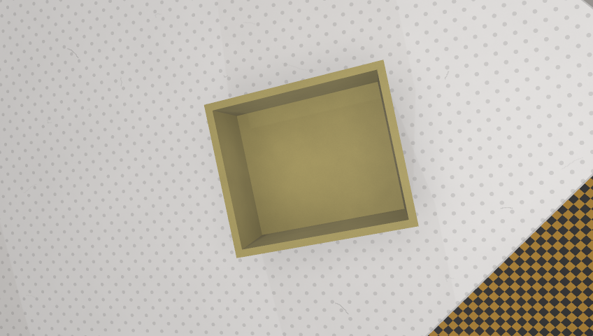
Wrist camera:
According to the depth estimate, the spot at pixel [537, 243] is 104.5 centimetres from the camera.
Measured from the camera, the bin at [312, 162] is 34.6 centimetres away.
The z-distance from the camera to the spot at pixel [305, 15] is 34.5 centimetres.
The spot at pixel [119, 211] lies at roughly 38.4 centimetres from the camera.
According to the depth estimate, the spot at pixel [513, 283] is 105.9 centimetres from the camera.
